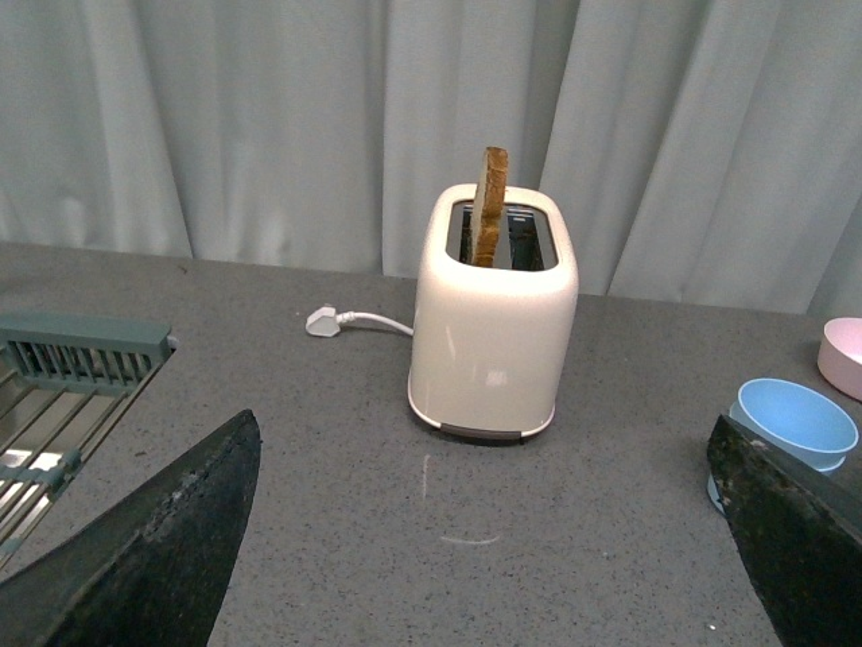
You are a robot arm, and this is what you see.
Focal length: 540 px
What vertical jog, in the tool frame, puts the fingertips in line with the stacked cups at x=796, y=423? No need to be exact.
In the gripper frame, the vertical correction needed to align with the stacked cups at x=796, y=423 is 21 cm down.
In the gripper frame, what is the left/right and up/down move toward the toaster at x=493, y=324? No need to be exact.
In the gripper frame, pointing the fingers straight at the toaster at x=493, y=324 calls for a shift of 4 cm right and 13 cm down.
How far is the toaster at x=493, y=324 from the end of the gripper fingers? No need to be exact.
From the fingertips, the distance to the toaster at x=493, y=324 comes to 31 cm.
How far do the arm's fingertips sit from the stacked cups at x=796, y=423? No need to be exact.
The stacked cups at x=796, y=423 sit 44 cm from the gripper's fingertips.
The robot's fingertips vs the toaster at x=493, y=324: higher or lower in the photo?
In the photo, the robot's fingertips appear lower than the toaster at x=493, y=324.
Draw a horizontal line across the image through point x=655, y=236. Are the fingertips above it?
No.
